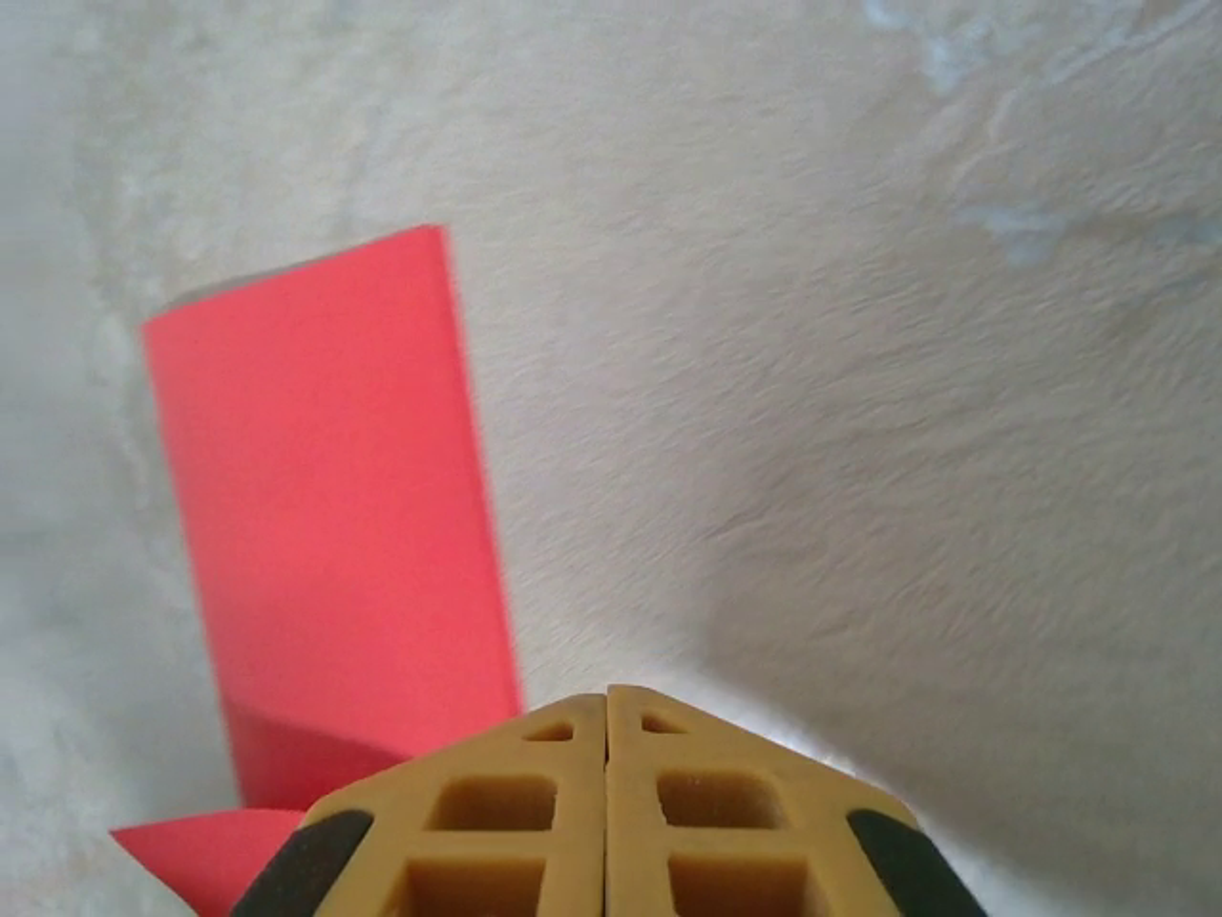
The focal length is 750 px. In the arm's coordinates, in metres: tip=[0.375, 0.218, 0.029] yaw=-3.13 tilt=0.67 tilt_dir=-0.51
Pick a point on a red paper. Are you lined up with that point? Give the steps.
Red paper: at (312, 383)
Spot straight below the gripper: (673, 681)
Offset right in the image ≈ -0.080 m
Offset up in the image ≈ 0.040 m
Image right, in the arm's axes = (cos(yaw), sin(yaw)) = (cos(-3.13), sin(-3.13)) = (-1.000, -0.012)
Image up, in the arm's axes = (-sin(yaw), cos(yaw)) = (0.012, -1.000)
Move = offset right * image right + offset up * image up = -0.080 * (-1.000, -0.012) + 0.040 * (0.012, -1.000) = (0.080, -0.039) m
New position = tip + move = (0.375, 0.218) + (0.080, -0.039) = (0.455, 0.179) m
Distance to move = sqrt(0.080^2 + (-0.039)^2) = 0.089 m
Lined up (within 0.02 m)? 0.089 >= 0.02, so no
